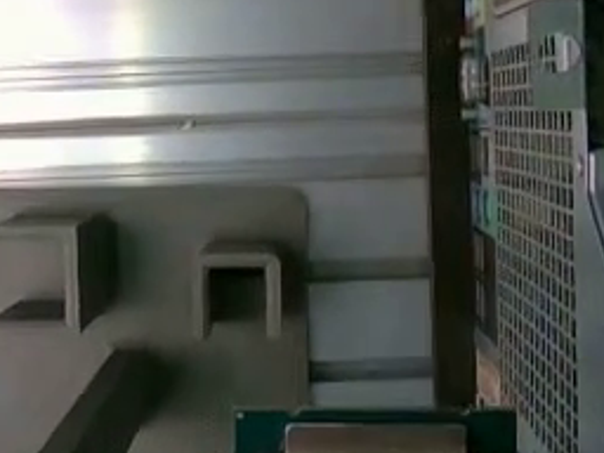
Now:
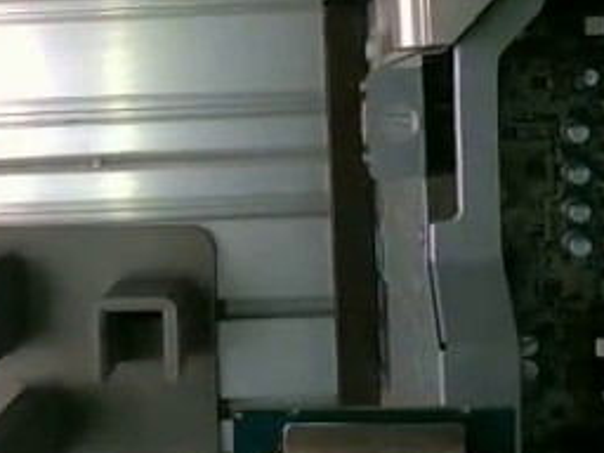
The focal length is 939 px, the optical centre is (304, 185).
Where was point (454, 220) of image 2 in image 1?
out of view
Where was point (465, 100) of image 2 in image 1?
out of view
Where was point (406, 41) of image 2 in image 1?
out of view
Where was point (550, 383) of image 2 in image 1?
out of view
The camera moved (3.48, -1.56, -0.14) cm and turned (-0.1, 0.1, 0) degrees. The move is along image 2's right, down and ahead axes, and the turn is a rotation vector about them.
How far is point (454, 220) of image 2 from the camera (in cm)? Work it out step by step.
Same point in image 1: out of view, so can't triangulate
Depth ~ 20.7 cm
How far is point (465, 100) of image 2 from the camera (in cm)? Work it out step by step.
Same point in image 1: out of view, so can't triangulate
Depth ~ 20.6 cm
